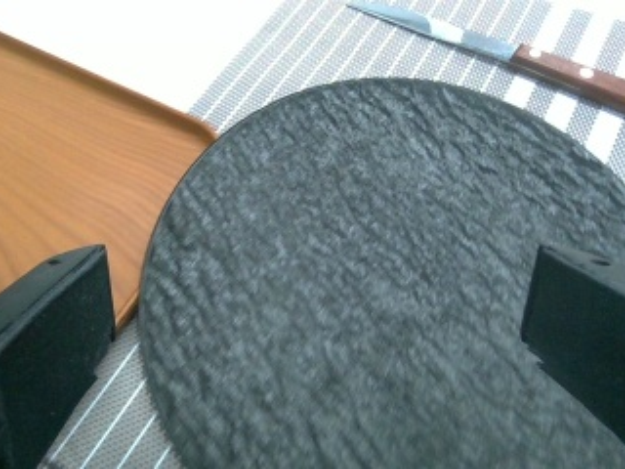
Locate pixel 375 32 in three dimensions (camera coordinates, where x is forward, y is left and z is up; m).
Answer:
(0.264, -0.038, 0.124)

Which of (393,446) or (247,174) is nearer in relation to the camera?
(393,446)

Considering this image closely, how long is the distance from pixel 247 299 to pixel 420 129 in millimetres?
115

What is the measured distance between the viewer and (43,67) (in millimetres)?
254

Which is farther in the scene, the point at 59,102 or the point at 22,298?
the point at 59,102

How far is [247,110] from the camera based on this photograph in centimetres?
24.0

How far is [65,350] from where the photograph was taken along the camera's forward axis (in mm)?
69

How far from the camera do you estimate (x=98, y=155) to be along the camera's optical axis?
22.5 cm

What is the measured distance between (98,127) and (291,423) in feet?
0.626

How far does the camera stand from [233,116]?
0.783ft

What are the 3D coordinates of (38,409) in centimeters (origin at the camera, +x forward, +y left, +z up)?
(6.1, 4.2, -2.7)

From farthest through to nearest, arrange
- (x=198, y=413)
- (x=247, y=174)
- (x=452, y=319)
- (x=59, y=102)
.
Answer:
(x=59, y=102)
(x=247, y=174)
(x=452, y=319)
(x=198, y=413)

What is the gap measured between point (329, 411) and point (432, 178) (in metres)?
0.111

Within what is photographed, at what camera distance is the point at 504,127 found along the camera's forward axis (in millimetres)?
204

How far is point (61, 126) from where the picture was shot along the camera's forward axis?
23.4 cm

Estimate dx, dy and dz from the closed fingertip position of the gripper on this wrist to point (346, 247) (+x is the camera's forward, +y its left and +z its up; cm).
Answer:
(7.4, -1.5, 0.1)

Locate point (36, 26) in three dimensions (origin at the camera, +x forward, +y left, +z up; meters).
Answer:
(0.273, 0.189, 0.143)

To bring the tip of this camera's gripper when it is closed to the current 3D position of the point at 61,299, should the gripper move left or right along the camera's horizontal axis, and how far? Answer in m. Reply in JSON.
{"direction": "left", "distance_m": 0.041}

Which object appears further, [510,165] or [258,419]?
[510,165]

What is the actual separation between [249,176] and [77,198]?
0.095 meters

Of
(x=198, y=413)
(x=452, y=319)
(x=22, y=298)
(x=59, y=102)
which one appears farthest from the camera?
(x=59, y=102)

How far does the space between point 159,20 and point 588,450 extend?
0.316 m

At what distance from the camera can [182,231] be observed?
0.183 metres

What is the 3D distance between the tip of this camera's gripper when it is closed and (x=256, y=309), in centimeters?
6.9

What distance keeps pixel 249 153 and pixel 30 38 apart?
196 mm

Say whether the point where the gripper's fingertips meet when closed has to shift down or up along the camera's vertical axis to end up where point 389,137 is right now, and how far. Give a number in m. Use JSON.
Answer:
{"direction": "up", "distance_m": 0.053}

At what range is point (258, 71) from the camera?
0.829ft
